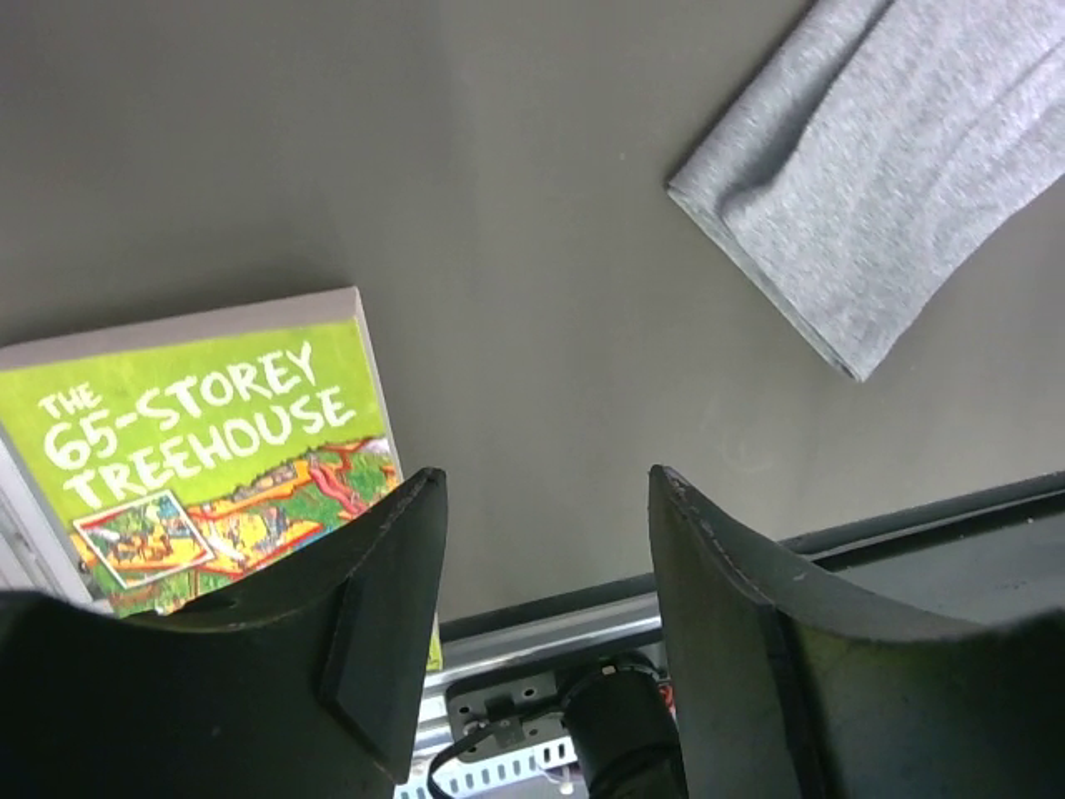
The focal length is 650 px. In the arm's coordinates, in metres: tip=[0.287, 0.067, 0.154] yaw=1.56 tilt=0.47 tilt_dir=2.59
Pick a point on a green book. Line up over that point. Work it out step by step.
Green book: at (183, 433)
Where the gripper would land: (461, 297)
Offset right in the picture ≈ -0.112 m
Offset up in the picture ≈ -0.035 m
Picture right, in the arm's axes = (cos(yaw), sin(yaw)) = (cos(1.56), sin(1.56)) = (0.011, 1.000)
Picture up, in the arm's axes = (-sin(yaw), cos(yaw)) = (-1.000, 0.011)
Move = offset right · picture right + offset up · picture up = -0.112 · (0.011, 1.000) + (-0.035) · (-1.000, 0.011) = (0.034, -0.112) m
Goal = tip + move = (0.287, 0.067) + (0.034, -0.112) = (0.321, -0.045) m
Distance to move = √(0.034² + (-0.112)²) = 0.117 m
Lined up to begin with (within 0.02 m)? 0.117 ≥ 0.02, so no
